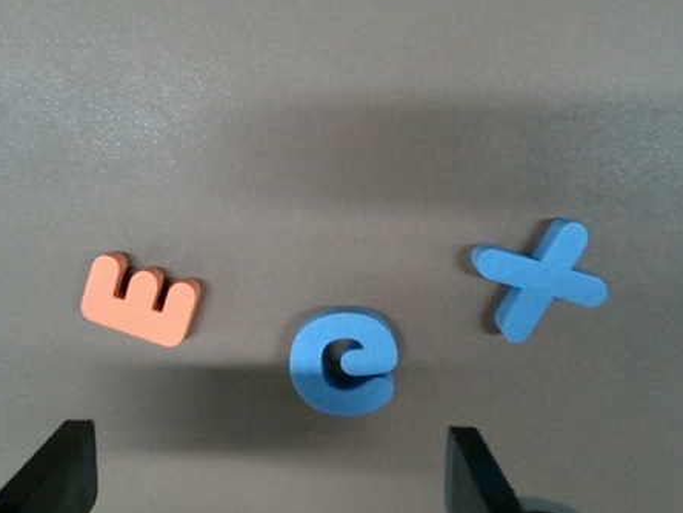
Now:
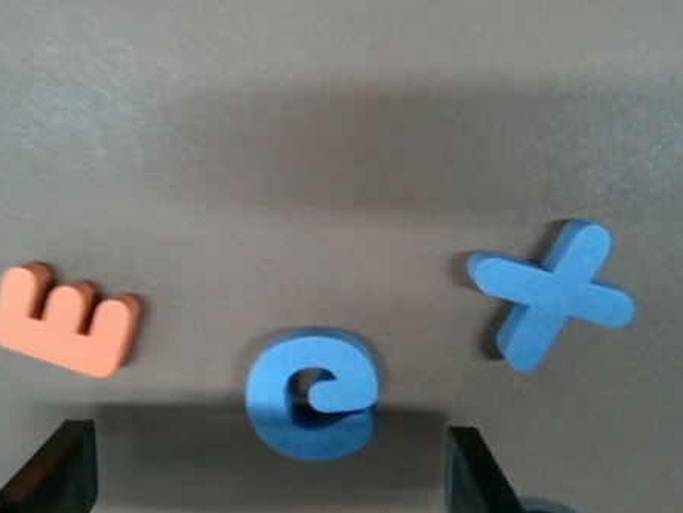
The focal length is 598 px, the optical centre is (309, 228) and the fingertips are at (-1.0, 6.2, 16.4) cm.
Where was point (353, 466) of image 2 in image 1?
[376, 421]
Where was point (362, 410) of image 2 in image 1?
[384, 374]
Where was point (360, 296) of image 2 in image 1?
[383, 280]
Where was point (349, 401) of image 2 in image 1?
[374, 366]
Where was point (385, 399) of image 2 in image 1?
[403, 365]
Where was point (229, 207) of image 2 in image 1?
[276, 207]
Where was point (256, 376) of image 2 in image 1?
[298, 346]
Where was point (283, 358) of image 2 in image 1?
[320, 331]
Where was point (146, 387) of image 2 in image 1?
[207, 354]
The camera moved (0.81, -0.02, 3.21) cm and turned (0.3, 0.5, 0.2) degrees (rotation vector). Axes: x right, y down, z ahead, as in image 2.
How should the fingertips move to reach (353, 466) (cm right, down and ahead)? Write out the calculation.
In image 1: (376, 421)
Lens distortion: small
With the camera's turn undone = (376, 421) rotated by (-0.3, -0.5, -0.2) degrees = (372, 424)
Disparity in y = 424 - 466 = -42 px
Pixels from centre = 424 - 228 = 196 px
Depth = (focal length * move down - pixels from centre * move ahead) / disparity = (598 * (-0.02) - 196 * 3.21) / (-42) = (-11.96 - 629.16) / (-42) = -641.12 / (-42) = 15.3 cm
Right of the camera = (x - centre x) * depth / focal length = (353 - 309) * 15.3 / 598 = 1.1 cm
Down from the camera = (y - centre y) * depth / focal length = (466 - 228) * 15.3 / 598 = 6.1 cm
From the fingertips = (right, down, depth) - fingertips = (1.1, 6.1, 15.3) - (-1.0, 6.2, 16.4) = (2.1, -0.1, -1.1) cm
If I closed now, would that point be between the fingertips? maybe
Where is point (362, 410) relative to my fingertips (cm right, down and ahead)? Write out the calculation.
In image 1: (384, 374)
Lens distortion: small
With the camera's turn undone = (384, 374) rotated by (-0.3, -0.5, -0.2) degrees = (379, 377)
Disparity in y = 377 - 410 = -33 px
Pixels from centre = 377 - 228 = 149 px
Depth = (focal length * move down - pixels from centre * move ahead) / disparity = (598 * (-0.02) - 149 * 3.21) / (-33) = (-11.96 - 478.29) / (-33) = -490.25 / (-33) = 14.9 cm
Right of the camera = (x - centre x) * depth / focal length = (362 - 309) * 14.9 / 598 = 1.3 cm
Down from the camera = (y - centre y) * depth / focal length = (410 - 228) * 14.9 / 598 = 4.5 cm
From the fingertips = (right, down, depth) - fingertips = (1.3, 4.5, 14.9) - (-1.0, 6.2, 16.4) = (2.3, -1.7, -1.5) cm
If I closed now, would that point be between the fingertips? maybe
